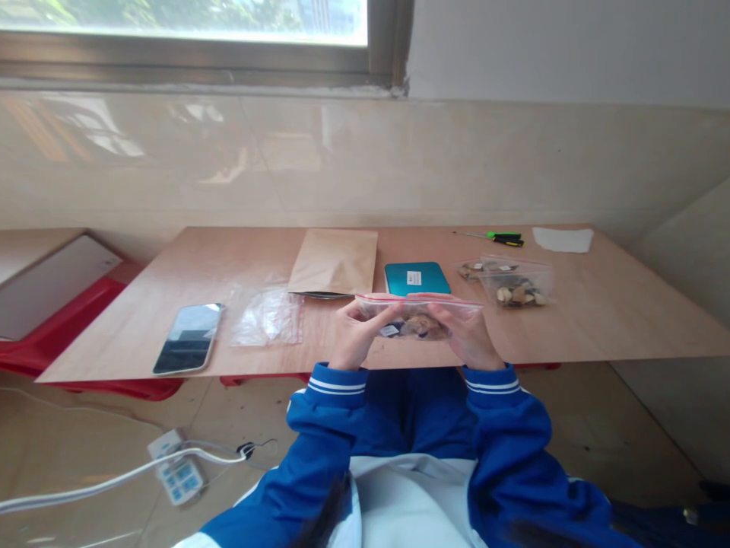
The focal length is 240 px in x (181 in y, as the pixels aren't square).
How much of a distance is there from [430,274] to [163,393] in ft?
3.617

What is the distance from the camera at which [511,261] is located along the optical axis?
1.734 ft

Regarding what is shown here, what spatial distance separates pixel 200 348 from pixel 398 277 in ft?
1.310

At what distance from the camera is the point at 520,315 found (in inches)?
18.56

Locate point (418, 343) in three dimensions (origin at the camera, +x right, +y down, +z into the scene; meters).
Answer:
(0.099, 0.170, 0.435)

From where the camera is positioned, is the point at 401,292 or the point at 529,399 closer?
the point at 529,399

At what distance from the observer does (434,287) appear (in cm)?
50.0

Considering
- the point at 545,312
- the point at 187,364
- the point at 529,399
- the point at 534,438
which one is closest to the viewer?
the point at 534,438

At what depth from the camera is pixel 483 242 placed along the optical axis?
25.58 inches

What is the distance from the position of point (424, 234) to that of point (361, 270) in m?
0.282

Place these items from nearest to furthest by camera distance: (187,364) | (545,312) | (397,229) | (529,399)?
(529,399) → (187,364) → (545,312) → (397,229)

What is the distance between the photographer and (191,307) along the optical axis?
19.94 inches

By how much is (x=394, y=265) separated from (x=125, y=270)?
0.862 m

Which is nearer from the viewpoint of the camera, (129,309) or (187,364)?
(187,364)

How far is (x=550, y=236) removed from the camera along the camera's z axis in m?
0.671

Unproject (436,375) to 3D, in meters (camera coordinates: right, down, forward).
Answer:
(0.140, 0.260, 0.456)

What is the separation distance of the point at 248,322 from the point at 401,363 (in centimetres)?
29.4

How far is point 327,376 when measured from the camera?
0.909 ft

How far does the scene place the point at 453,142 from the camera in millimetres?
501

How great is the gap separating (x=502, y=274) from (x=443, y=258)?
14.6 centimetres

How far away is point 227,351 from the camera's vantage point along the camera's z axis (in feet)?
1.420

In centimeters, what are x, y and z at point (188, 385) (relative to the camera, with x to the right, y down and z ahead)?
(-65.6, 55.7, 96.3)

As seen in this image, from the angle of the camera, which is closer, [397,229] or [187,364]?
[187,364]
